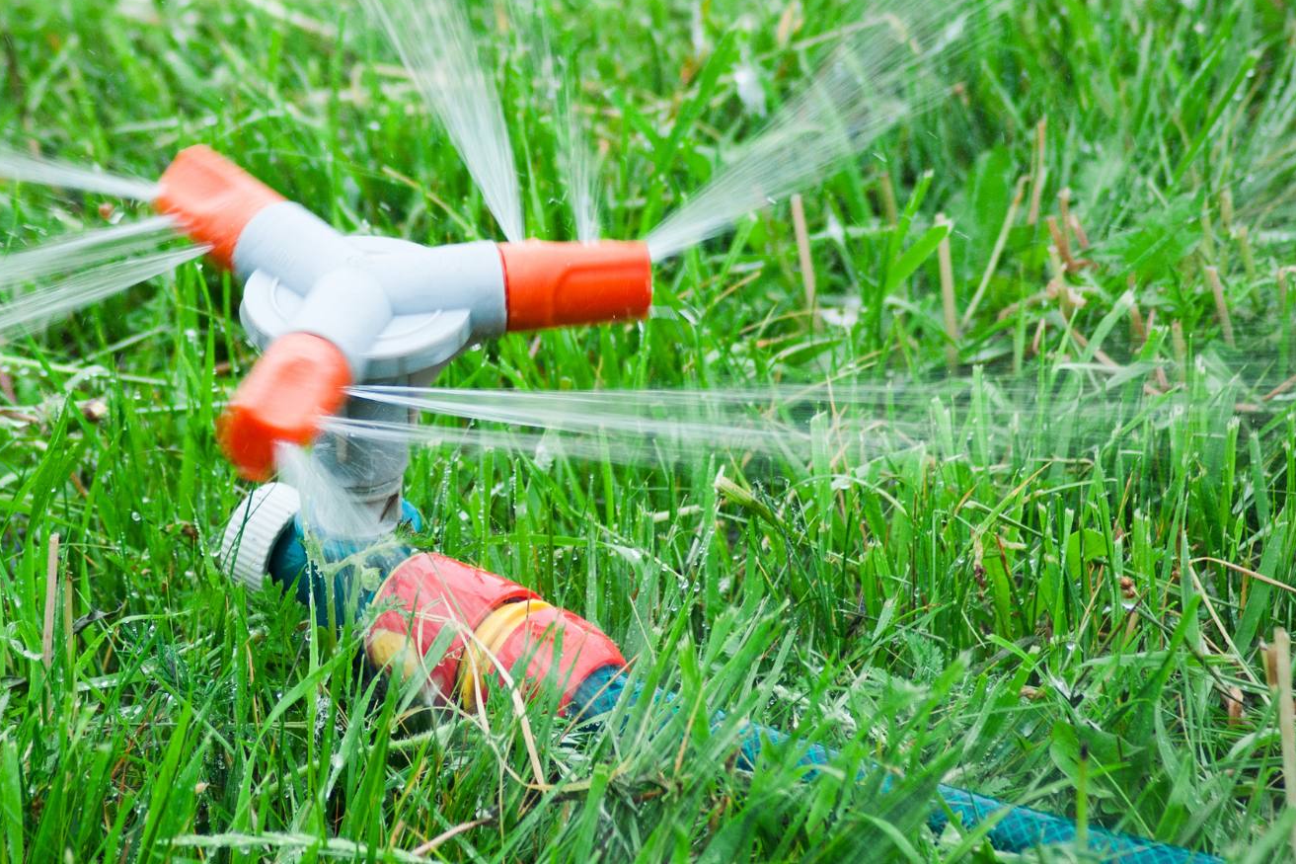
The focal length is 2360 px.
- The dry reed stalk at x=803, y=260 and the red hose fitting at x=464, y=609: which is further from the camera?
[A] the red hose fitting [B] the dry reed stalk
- B
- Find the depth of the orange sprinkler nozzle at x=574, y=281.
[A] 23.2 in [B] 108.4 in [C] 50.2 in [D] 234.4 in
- A
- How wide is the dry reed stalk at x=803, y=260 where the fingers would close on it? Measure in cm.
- 0.4 cm
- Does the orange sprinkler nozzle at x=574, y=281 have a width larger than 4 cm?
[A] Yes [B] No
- B
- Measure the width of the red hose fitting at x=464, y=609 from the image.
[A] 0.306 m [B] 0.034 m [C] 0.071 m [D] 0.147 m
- B
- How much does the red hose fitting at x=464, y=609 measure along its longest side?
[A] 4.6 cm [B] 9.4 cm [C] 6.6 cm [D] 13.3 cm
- C
